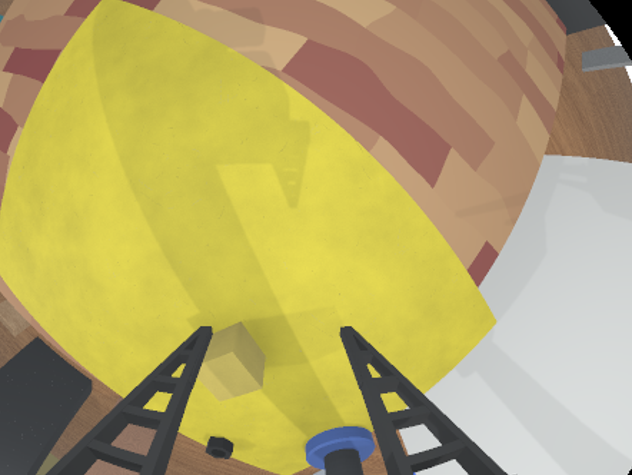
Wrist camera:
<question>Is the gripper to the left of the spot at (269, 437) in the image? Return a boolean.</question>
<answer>false</answer>
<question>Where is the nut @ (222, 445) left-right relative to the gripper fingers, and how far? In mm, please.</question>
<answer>left: 69 mm</answer>
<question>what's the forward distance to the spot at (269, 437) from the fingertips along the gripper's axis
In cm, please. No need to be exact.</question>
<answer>9 cm</answer>
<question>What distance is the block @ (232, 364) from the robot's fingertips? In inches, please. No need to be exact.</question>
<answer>3 in</answer>
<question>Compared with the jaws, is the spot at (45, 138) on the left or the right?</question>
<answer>left</answer>
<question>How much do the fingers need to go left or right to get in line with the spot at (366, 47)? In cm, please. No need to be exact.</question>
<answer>right: 7 cm</answer>
